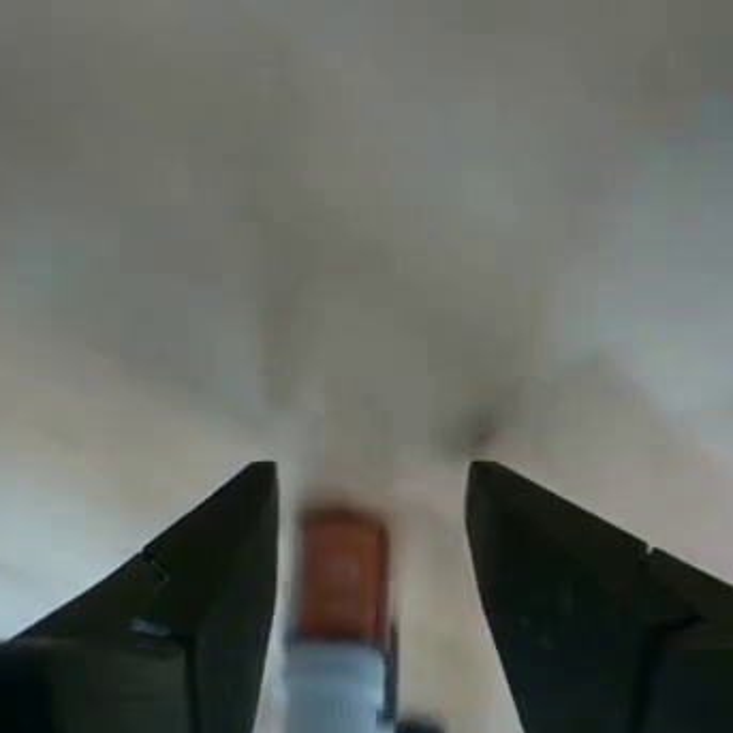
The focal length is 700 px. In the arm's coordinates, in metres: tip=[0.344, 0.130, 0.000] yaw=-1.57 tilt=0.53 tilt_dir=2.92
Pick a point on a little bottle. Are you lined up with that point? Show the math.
Little bottle: at (340, 610)
Where the gripper would land: (392, 462)
Offset right in the picture ~ -0.006 m
Offset up in the picture ~ -0.018 m
Picture right, in the arm's axes = (cos(yaw), sin(yaw)) = (cos(-1.57), sin(-1.57)) = (0.001, -1.000)
Picture up, in the arm's axes = (-sin(yaw), cos(yaw)) = (1.000, 0.001)
Move = offset right * picture right + offset up * picture up = -0.006 * (0.001, -1.000) + (-0.018) * (1.000, 0.001) = (-0.018, 0.006) m
New position = tip + move = (0.344, 0.130) + (-0.018, 0.006) = (0.326, 0.136) m
Length of the move = sqrt((-0.018)**2 + 0.006**2) = 0.019 m
Lined up (within 0.02 m)? 0.019 < 0.02, so yes
